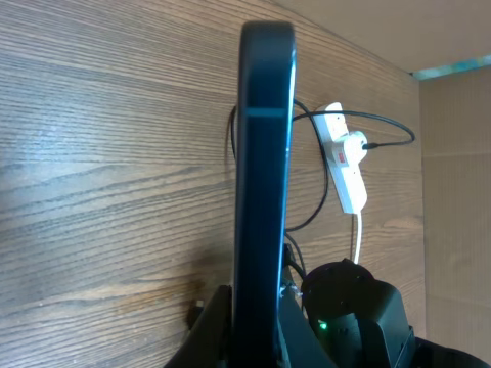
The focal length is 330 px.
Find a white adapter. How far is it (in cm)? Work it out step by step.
Position in the image: (343, 143)
Edges: (330, 166), (364, 156)
Apparent span = sqrt((364 - 330)**2 + (166 - 156)**2) = 35 px
True span ~ 6.0 cm
Depth = focal length * true span / apparent span = 330 * 6.0 / 35 = 56.6 cm
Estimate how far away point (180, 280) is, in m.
0.39
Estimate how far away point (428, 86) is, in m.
0.91
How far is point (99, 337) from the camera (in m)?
0.32
